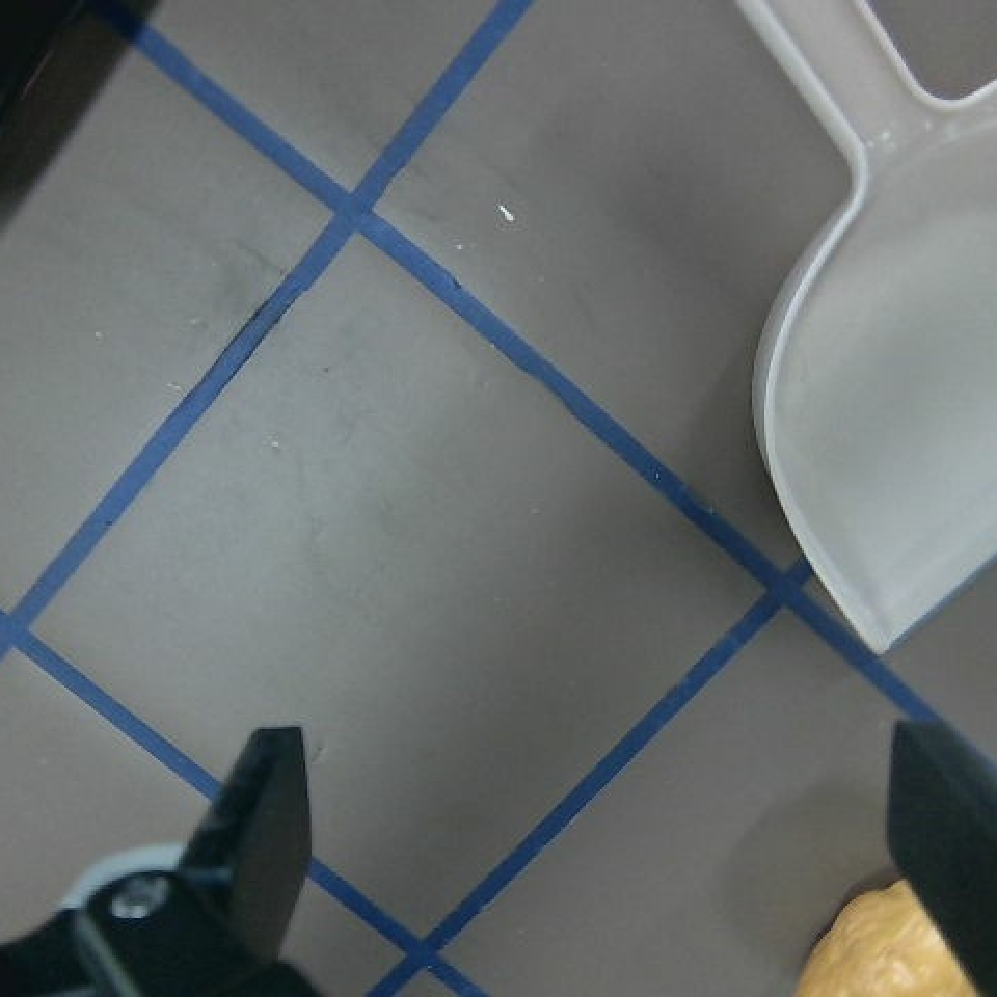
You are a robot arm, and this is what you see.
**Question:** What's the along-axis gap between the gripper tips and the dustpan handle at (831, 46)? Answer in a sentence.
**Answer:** For the fingertips to be even with the dustpan handle at (831, 46), the arm must advance 189 millimeters.

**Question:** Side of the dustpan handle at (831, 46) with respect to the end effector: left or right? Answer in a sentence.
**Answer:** The side of the gripper that the dustpan handle at (831, 46) is on is the right.

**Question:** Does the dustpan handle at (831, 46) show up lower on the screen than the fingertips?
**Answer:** No.

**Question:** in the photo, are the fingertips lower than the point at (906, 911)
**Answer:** No.

